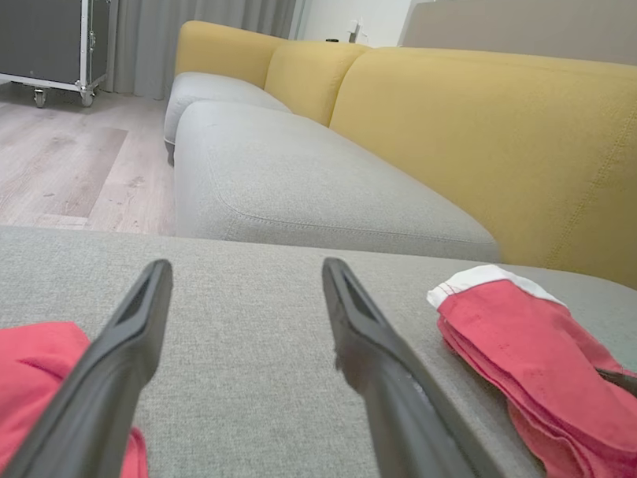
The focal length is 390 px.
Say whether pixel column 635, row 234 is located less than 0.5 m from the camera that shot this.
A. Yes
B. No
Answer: B. No
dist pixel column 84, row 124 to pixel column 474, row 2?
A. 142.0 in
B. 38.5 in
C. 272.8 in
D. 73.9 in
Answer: D. 73.9 in
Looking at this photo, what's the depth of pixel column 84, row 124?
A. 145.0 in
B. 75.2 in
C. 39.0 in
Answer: B. 75.2 in
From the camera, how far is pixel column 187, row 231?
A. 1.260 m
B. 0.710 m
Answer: B. 0.710 m
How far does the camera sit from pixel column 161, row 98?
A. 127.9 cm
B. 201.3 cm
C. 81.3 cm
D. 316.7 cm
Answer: D. 316.7 cm
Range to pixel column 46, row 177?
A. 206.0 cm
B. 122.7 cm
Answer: B. 122.7 cm
